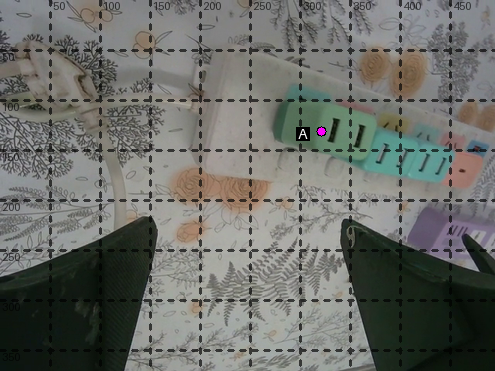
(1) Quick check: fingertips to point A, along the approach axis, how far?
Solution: Estimated 1.6 inches.
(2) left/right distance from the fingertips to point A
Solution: 1.5 inches to the right to line up with point A.
